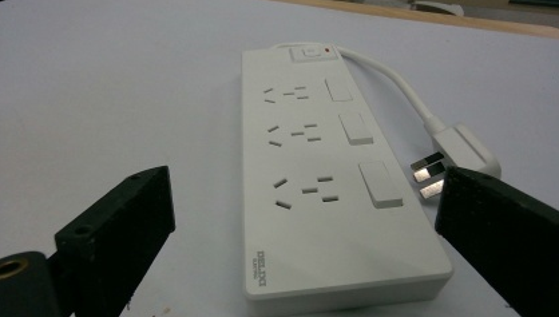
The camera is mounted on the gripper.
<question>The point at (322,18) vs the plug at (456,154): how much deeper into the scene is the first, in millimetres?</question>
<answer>215</answer>
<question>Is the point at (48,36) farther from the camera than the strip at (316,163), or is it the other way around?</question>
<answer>point at (48,36)</answer>
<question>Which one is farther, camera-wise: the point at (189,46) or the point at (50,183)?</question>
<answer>point at (189,46)</answer>
